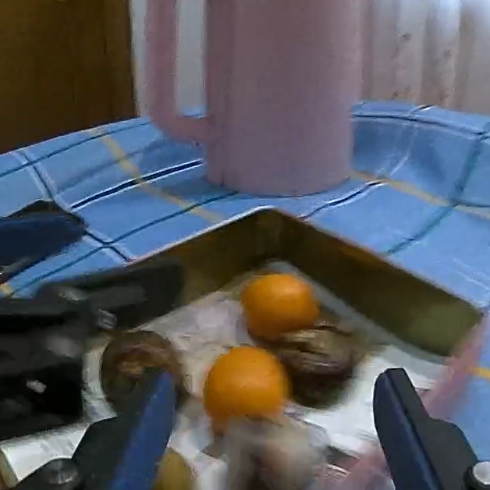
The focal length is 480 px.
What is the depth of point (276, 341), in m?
0.236
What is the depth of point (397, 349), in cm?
23.6
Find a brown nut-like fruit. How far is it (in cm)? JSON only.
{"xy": [319, 356], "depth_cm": 20.7}
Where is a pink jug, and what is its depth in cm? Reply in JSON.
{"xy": [280, 8], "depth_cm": 33.0}
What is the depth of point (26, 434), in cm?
8.4
